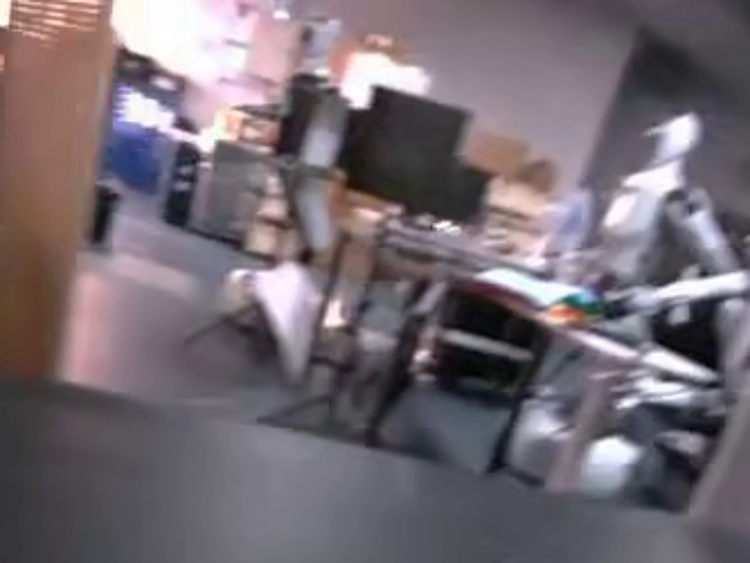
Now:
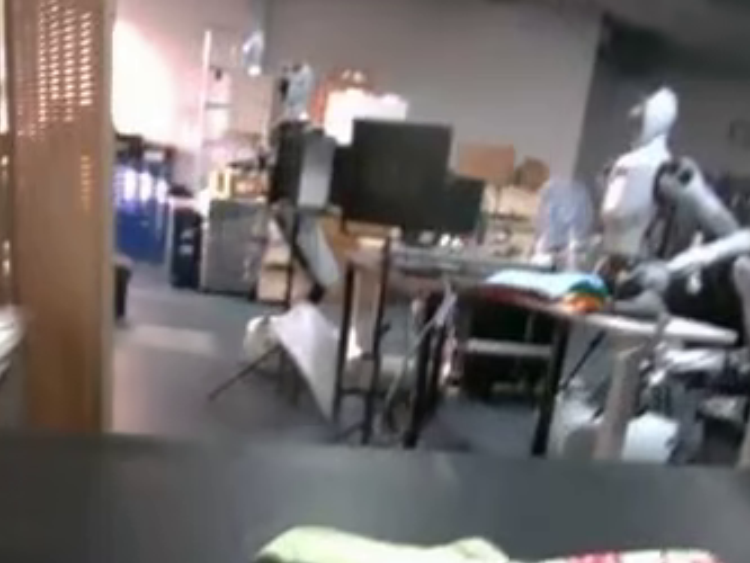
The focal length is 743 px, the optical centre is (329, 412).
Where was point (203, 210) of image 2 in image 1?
[206, 149]
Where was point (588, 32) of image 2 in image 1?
[622, 42]
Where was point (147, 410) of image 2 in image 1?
[113, 344]
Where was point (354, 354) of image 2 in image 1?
[333, 324]
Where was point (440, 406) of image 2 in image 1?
[409, 391]
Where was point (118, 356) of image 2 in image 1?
[89, 283]
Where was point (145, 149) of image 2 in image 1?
[154, 74]
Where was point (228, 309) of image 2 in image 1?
[213, 254]
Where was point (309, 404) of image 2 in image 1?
[279, 366]
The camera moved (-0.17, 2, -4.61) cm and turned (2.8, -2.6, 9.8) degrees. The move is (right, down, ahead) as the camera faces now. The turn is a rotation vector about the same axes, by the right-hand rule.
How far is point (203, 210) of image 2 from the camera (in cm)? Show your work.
Match in image 1: (206, 149)
Lens distortion: small
With the camera's turn undone = (206, 149) rotated by (-2.8, 2.6, -9.8) degrees = (203, 212)
Parallax in y = 212 − 210 = 2 px, too small to triangulate
Depth ≈ 658.7 cm
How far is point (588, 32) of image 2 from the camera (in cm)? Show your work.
Match in image 1: (622, 42)
Lens distortion: small
With the camera's turn undone = (622, 42) rotated by (-2.8, 2.6, -9.8) degrees = (590, 34)
Parallax in x = 590 − 588 = 2 px, too small to triangulate
Depth ≈ 681.6 cm
